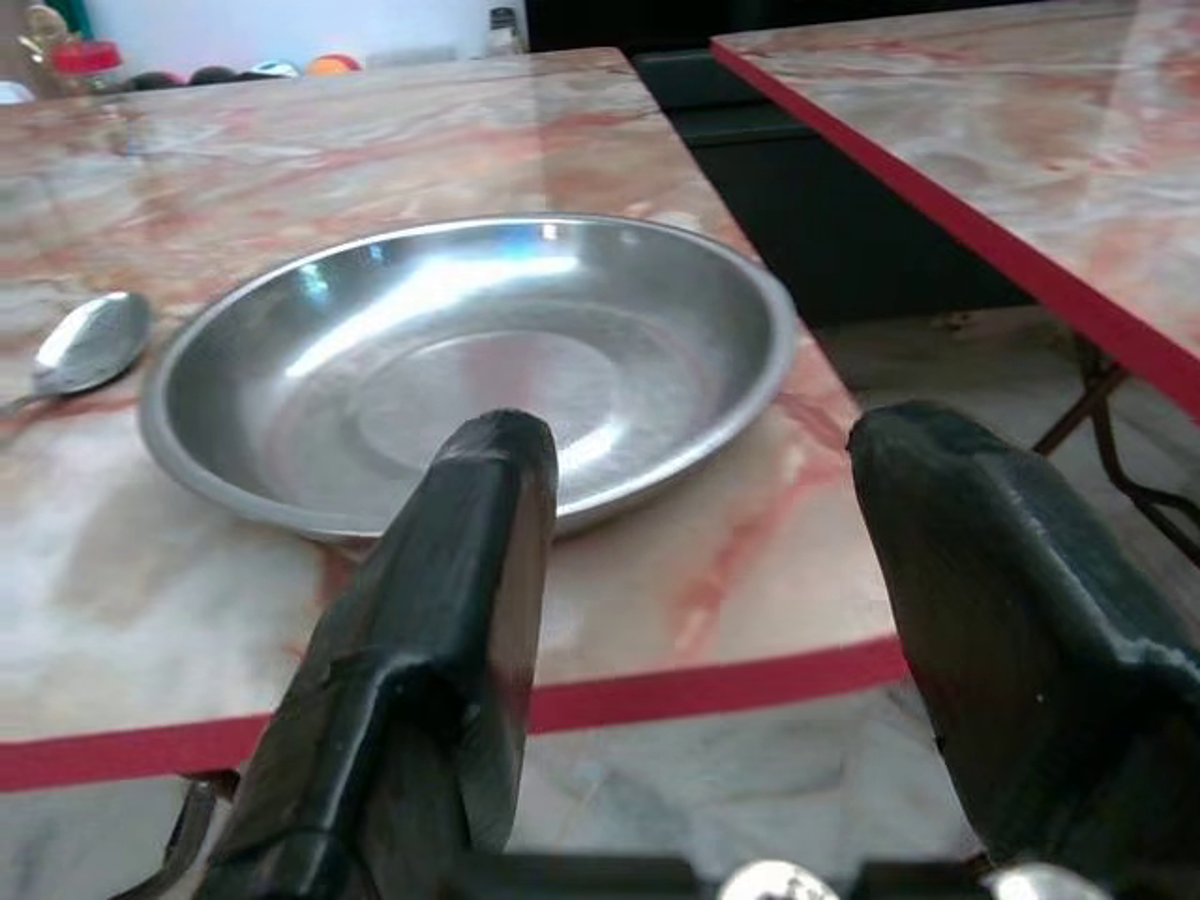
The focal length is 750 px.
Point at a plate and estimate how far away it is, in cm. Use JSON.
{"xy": [469, 366], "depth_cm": 25.7}
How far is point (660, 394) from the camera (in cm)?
23.4
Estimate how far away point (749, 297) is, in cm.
23.2
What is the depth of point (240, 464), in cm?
21.1
